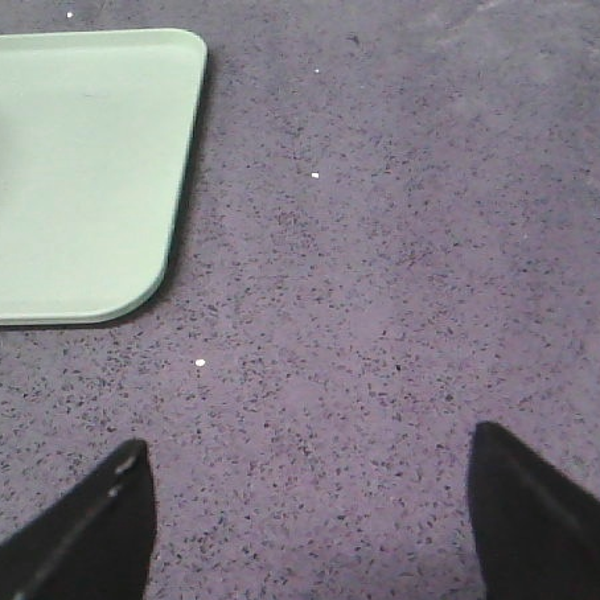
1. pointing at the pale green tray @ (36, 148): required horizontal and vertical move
left by 0.176 metres / up by 0.016 metres
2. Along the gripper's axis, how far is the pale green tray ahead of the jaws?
0.326 metres
